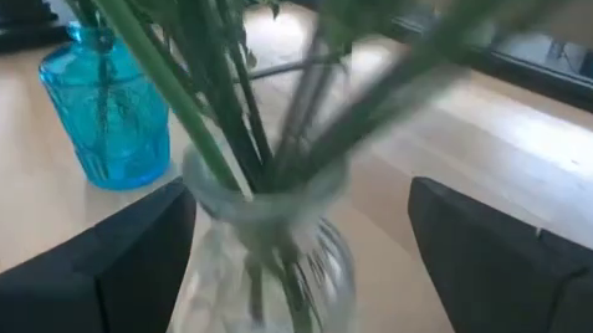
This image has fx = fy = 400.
- How much reach is still needed along the approach axis to get level with the blue vase?
- 0.117 metres
- Does the end effector need a leftward or rightward shift to align with the blue vase?
- left
